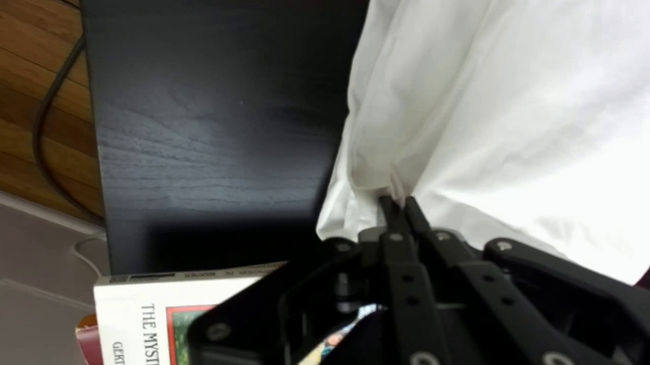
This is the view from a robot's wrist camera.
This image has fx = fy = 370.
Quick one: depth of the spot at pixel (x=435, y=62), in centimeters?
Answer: Estimated at 17.2 cm.
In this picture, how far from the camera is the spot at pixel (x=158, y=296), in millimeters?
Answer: 175 mm or so.
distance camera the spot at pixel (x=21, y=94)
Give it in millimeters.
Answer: About 611 mm.
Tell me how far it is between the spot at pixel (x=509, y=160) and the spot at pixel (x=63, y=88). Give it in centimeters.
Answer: About 69.2 cm apart.
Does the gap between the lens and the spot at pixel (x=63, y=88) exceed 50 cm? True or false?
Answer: true
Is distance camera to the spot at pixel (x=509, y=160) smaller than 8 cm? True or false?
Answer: false
